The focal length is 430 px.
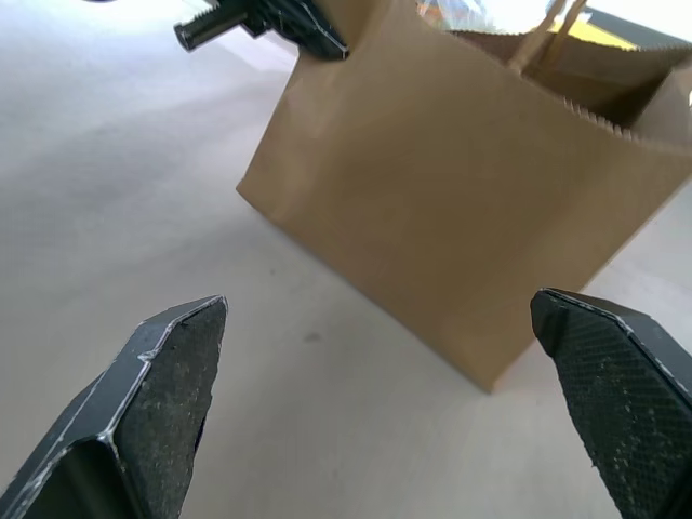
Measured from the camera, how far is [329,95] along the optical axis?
0.242 meters

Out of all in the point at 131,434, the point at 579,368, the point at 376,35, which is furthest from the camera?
the point at 376,35

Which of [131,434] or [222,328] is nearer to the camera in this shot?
[131,434]

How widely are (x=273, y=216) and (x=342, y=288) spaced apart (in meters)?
0.070

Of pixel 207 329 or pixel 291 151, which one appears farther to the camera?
pixel 291 151

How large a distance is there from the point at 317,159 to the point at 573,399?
19.7 cm

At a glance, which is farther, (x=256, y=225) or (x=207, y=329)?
(x=256, y=225)

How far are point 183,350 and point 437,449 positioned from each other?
0.159 meters

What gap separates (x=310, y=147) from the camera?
0.254 metres

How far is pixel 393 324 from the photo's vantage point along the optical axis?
24.5 centimetres

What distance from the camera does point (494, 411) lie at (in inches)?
8.46

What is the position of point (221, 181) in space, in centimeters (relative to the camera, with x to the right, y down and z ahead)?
(-8.7, -5.7, 30.9)

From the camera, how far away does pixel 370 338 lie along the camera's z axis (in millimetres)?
237

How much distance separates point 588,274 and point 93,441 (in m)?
0.187

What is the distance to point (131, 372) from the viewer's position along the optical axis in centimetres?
6.5

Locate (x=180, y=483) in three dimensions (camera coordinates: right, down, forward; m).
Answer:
(-0.028, 0.039, 0.073)

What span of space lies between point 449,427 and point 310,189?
0.153 m

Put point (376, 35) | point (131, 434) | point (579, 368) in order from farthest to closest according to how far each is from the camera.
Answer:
point (376, 35)
point (579, 368)
point (131, 434)

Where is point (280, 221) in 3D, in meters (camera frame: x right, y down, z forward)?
(-0.040, -0.025, 0.282)

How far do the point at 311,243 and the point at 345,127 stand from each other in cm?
7.6

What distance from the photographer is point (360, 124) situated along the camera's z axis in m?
0.230

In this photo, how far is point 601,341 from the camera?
0.251 ft

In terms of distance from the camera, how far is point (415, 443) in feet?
0.654
